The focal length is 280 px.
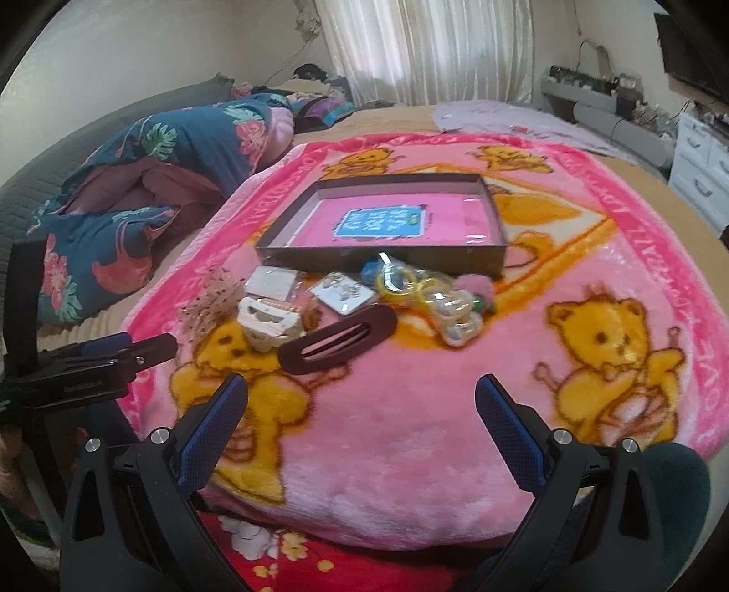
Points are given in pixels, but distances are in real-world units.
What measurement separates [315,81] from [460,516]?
2907 mm

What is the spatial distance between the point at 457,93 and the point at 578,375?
9.507 feet

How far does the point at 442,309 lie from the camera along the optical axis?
0.720ft

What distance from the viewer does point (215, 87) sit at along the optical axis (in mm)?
1420

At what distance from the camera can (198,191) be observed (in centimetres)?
58.7

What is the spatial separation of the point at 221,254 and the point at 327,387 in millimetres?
350

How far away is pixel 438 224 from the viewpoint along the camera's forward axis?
1.214 ft

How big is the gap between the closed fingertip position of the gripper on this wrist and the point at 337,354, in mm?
100

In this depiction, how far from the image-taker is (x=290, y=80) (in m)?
1.968

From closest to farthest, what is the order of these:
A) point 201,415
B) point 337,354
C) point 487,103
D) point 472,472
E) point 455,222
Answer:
point 201,415 < point 472,472 < point 337,354 < point 455,222 < point 487,103

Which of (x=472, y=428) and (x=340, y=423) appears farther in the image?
(x=340, y=423)

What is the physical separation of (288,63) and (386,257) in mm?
2954

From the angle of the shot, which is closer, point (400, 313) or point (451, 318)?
point (451, 318)

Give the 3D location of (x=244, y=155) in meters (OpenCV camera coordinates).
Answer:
(-0.298, -0.367, 0.600)

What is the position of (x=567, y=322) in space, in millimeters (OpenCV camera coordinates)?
(197, 22, 215)

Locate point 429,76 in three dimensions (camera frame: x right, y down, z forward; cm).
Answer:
(65.0, -212.7, 198.0)

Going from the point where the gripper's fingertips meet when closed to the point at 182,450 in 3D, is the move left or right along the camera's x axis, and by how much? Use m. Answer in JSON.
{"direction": "left", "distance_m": 0.054}

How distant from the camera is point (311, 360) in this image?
0.226m

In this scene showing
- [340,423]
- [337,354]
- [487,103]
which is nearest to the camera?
[340,423]

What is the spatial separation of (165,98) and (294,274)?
1.884 m

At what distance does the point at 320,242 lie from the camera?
0.386 metres

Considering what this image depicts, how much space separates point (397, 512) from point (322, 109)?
5.175 feet

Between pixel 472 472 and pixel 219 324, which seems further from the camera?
pixel 219 324

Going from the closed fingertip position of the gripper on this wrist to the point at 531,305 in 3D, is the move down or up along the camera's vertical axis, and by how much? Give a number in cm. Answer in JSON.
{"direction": "up", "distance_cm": 3.0}

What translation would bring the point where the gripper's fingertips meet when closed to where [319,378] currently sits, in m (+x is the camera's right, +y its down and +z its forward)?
(-0.036, 0.030, 0.095)

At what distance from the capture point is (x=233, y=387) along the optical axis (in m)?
0.097

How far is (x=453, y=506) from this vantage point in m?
0.151
